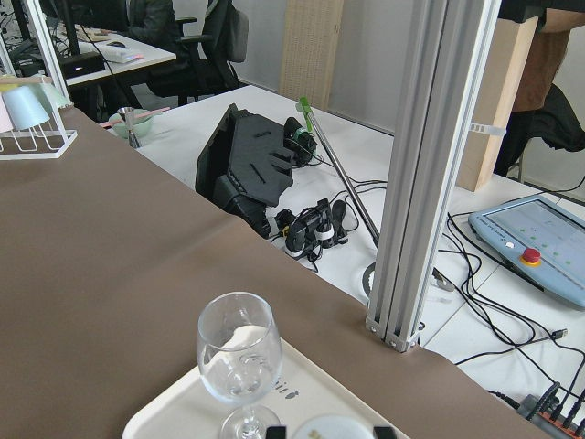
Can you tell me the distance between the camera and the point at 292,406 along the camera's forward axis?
50.2 cm

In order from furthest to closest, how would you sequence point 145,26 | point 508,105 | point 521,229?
point 145,26, point 508,105, point 521,229

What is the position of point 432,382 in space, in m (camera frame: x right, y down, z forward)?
(0.172, 0.203, 0.522)

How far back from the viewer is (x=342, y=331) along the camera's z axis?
0.589m

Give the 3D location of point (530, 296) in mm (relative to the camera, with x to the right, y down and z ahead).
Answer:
(438, 145, 781)

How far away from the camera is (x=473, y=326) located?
0.726m

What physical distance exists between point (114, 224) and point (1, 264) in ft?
0.627

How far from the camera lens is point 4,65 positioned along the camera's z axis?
1624 mm

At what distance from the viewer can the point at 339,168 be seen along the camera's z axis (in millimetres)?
1054

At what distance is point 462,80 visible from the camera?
351 mm

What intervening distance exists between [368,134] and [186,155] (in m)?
0.569

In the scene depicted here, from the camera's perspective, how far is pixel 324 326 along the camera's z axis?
0.596 m

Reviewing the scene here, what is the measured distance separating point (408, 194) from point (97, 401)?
44.2 cm

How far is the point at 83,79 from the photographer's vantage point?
6.064 ft

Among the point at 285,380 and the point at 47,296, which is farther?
the point at 47,296

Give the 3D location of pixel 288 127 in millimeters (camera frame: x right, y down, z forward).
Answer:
(-14, -246, 1149)

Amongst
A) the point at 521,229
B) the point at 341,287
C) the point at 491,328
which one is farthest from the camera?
the point at 521,229

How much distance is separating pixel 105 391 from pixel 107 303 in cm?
15.5

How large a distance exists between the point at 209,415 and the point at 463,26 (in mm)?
476

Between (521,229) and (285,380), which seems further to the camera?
(521,229)

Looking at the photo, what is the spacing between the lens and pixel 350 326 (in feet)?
1.948

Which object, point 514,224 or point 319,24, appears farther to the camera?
point 319,24

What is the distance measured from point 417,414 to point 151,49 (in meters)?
2.204
